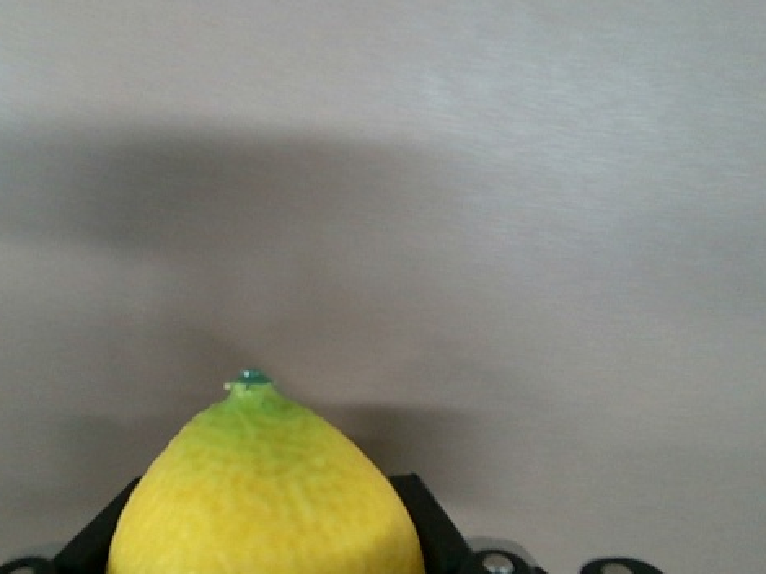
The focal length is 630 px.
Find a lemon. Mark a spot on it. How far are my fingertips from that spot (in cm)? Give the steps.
Where the fingertips would meet: at (278, 493), depth ≈ 16.4 cm
Lemon: at (263, 538), depth ≈ 9.6 cm
Ahead = object depth - fingertip depth = 9.6 - 16.4 = -6.8 cm
Right of the fingertips ≈ 0.2 cm
Down from the fingertips ≈ -1.8 cm
Total distance = √(ahead² + right² + down²) = √((-6.8)² + 0.2² + (-1.8)²) = 7.0 cm
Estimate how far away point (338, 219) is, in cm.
17.6
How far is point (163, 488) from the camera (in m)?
0.108
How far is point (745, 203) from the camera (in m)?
0.168
